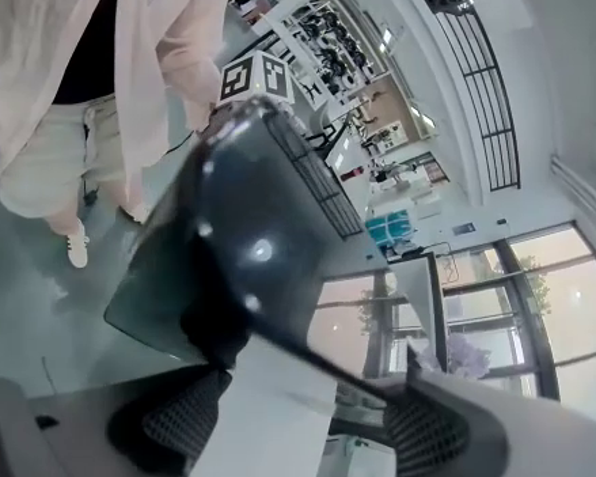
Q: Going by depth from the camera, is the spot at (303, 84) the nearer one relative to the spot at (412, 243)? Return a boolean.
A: false
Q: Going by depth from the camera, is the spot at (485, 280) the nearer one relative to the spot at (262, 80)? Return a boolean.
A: false
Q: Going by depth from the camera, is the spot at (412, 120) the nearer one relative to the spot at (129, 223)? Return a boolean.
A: false
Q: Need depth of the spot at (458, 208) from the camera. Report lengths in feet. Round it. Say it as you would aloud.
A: fifteen feet
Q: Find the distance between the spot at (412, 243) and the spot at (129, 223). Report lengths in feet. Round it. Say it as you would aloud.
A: seventeen feet
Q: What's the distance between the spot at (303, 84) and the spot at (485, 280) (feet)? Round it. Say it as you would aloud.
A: twenty-one feet
